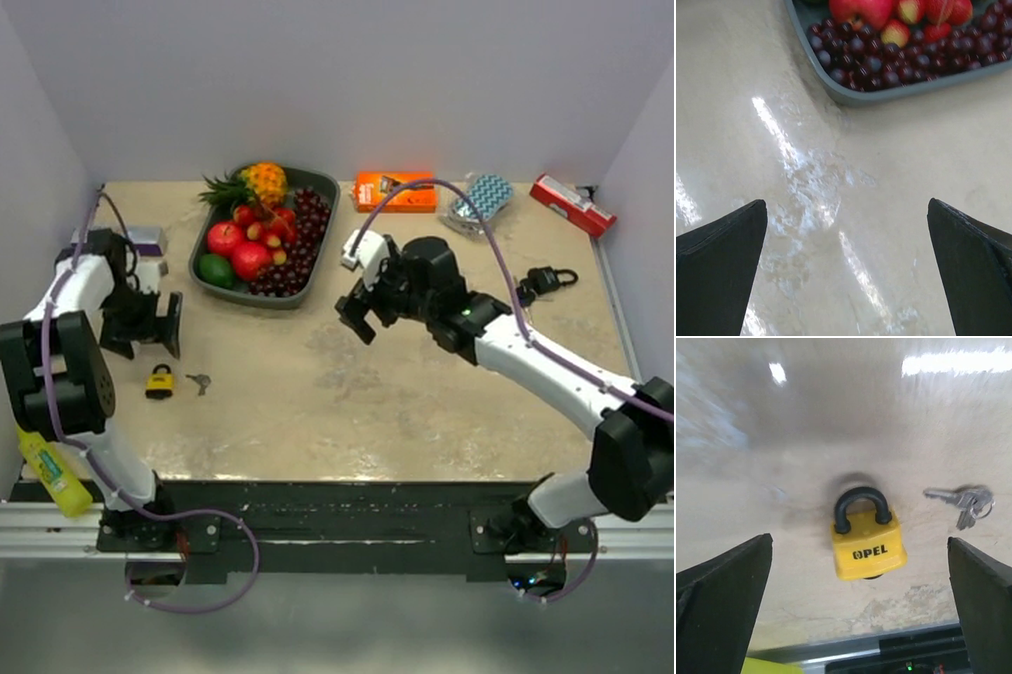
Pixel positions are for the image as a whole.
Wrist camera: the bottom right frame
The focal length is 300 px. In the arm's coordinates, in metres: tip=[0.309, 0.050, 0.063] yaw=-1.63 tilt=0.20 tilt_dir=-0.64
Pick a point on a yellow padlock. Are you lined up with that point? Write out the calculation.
Yellow padlock: pixel (867, 542)
Spot straight below the gripper: (853, 489)
Gap right in the image ≈ 0.007 m
Gap up in the image ≈ -0.030 m
Image right, in the arm's axes = (cos(yaw), sin(yaw)) = (cos(-1.63), sin(-1.63)) = (-0.059, -0.998)
Image up, in the arm's axes = (-sin(yaw), cos(yaw)) = (0.998, -0.059)
Move = gap right × image right + gap up × image up = 0.007 × (-0.059, -0.998) + (-0.030) × (0.998, -0.059) = (-0.030, -0.005) m
Target = tip + move = (0.309, 0.050) + (-0.030, -0.005) = (0.279, 0.045) m
Length of the move = √((-0.030)² + (-0.005)²) = 0.030 m
Lined up (within 0.02 m)? 0.030 ≥ 0.02, so no
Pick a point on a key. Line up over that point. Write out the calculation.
Key: pixel (961, 502)
Spot straight below the gripper: (853, 489)
Gap right in the image ≈ 0.073 m
Gap up in the image ≈ -0.023 m
Image right, in the arm's axes = (cos(yaw), sin(yaw)) = (cos(-1.63), sin(-1.63)) = (-0.059, -0.998)
Image up, in the arm's axes = (-sin(yaw), cos(yaw)) = (0.998, -0.059)
Move = gap right × image right + gap up × image up = 0.073 × (-0.059, -0.998) + (-0.023) × (0.998, -0.059) = (-0.027, -0.071) m
Target = tip + move = (0.309, 0.050) + (-0.027, -0.071) = (0.282, -0.021) m
Length of the move = √((-0.027)² + (-0.071)²) = 0.076 m
Already lined up (within 0.02 m)? 0.076 ≥ 0.02, so no
